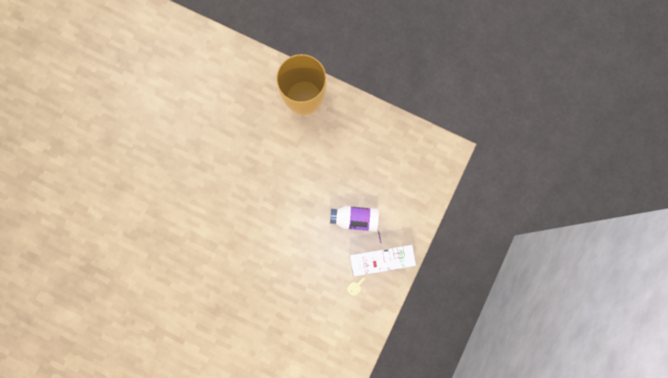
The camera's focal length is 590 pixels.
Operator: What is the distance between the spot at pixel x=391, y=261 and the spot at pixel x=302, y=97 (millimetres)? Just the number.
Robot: 376
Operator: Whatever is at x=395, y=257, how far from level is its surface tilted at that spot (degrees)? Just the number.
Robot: 0
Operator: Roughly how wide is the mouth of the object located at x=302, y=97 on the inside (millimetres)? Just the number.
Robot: 88
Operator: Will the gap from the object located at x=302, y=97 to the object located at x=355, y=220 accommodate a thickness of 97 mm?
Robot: yes
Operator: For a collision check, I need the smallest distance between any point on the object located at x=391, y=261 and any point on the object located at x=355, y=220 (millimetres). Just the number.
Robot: 38
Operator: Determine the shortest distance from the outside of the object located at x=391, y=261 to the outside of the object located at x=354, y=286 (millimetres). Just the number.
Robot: 7
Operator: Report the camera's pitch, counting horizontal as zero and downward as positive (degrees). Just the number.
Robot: 82
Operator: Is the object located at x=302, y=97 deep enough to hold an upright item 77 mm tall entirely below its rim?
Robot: yes
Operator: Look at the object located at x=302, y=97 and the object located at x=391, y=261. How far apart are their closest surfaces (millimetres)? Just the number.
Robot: 290
